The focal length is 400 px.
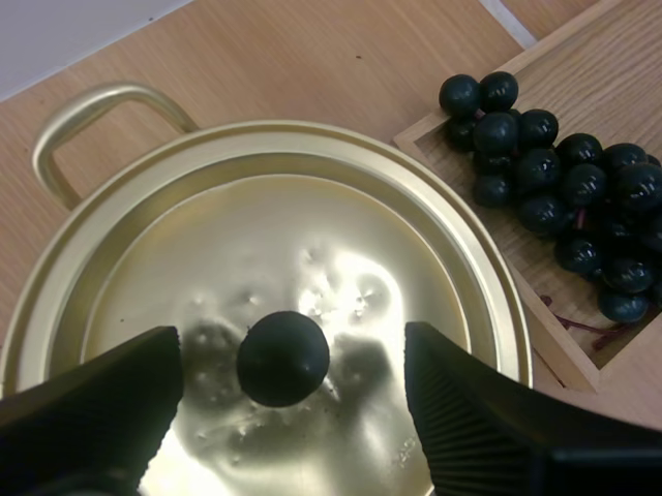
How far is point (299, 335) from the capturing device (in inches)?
4.29

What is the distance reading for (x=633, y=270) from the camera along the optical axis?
18.2 centimetres

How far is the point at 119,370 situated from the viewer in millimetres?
88

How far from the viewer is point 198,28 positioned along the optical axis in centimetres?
23.9

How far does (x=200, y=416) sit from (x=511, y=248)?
17.5 cm

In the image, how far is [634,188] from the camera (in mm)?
170

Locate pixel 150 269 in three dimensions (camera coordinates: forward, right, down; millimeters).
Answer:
(139, -65, 8)

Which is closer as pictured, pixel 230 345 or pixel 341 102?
pixel 230 345

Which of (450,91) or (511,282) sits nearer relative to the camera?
(511,282)

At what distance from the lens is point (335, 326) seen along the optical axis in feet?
0.443

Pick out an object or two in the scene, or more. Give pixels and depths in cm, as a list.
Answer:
- black knob (281, 358): 10.6 cm

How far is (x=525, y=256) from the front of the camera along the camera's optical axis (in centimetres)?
21.8

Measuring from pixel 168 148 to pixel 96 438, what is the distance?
0.097 m

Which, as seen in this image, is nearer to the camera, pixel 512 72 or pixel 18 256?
pixel 18 256

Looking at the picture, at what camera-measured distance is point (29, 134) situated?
21.6cm

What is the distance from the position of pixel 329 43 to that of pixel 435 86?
2.77 inches

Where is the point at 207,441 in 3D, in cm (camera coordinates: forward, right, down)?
(12.5, -4.1, 6.1)

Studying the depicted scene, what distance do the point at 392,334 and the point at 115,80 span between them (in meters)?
0.212
